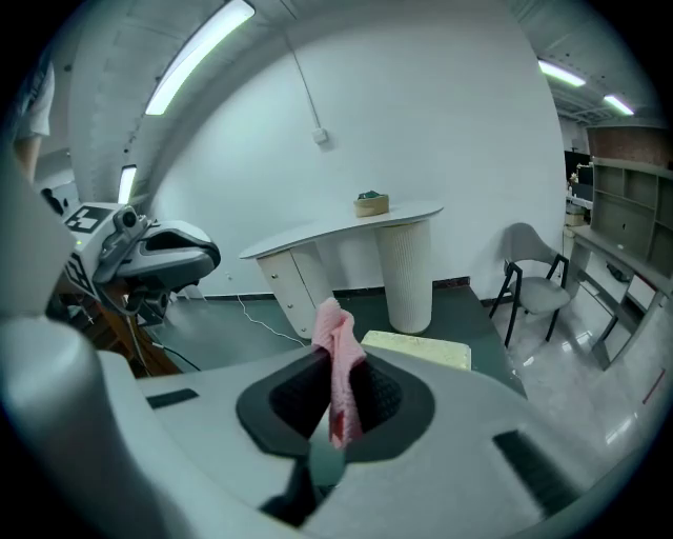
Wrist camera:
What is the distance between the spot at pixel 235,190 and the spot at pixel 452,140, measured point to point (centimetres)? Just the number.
184.2
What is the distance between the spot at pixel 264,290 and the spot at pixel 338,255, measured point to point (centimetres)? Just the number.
108.7
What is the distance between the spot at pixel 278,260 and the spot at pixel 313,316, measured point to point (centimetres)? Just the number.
45.1
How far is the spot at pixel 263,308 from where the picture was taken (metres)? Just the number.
1.696
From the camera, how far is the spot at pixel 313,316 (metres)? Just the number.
1.034
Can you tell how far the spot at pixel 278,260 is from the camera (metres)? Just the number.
0.848
